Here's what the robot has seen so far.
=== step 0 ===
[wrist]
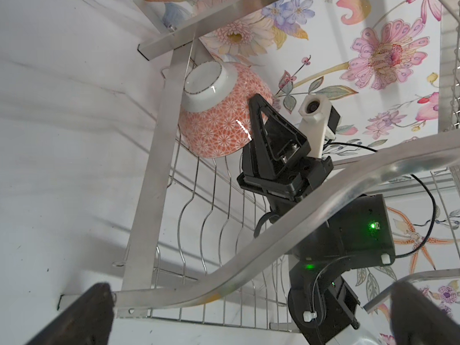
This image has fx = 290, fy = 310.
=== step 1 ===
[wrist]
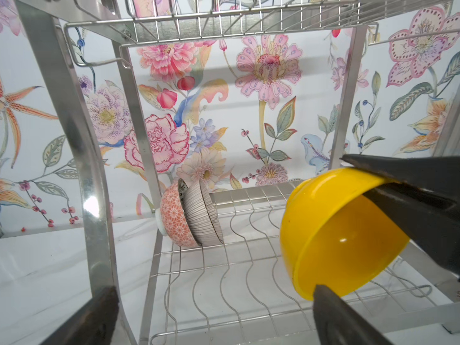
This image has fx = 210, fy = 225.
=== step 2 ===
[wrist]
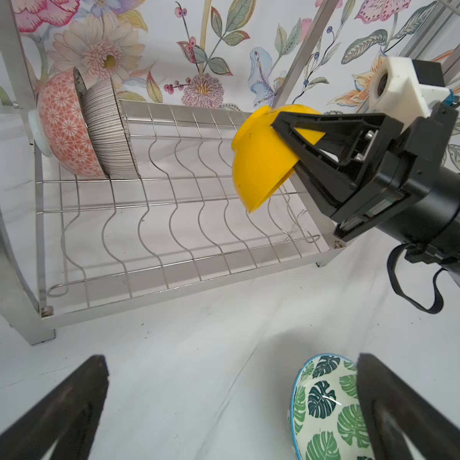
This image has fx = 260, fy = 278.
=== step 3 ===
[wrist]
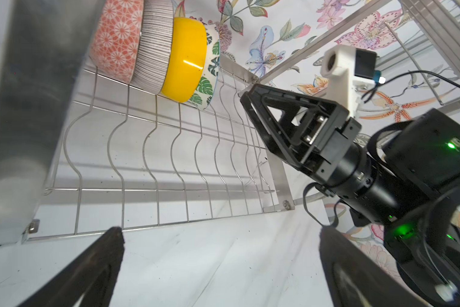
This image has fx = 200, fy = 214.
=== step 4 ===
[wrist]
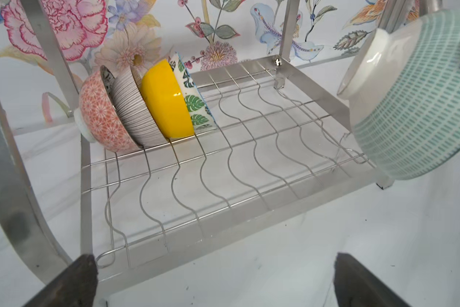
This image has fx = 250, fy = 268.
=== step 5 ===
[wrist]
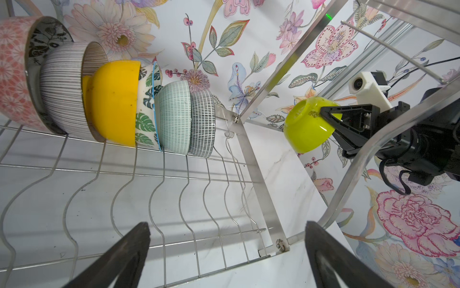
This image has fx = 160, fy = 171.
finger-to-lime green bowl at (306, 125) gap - 233 mm
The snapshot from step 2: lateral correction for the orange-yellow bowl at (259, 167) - right
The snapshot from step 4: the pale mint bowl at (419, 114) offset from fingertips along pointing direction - 58 mm
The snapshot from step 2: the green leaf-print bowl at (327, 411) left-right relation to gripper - right
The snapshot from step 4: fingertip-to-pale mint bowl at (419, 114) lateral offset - 108 mm right
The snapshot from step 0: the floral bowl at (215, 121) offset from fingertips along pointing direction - 203 mm
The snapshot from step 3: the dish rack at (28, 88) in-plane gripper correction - 64 mm left, 68 mm up
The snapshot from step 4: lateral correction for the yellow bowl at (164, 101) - 63 mm left
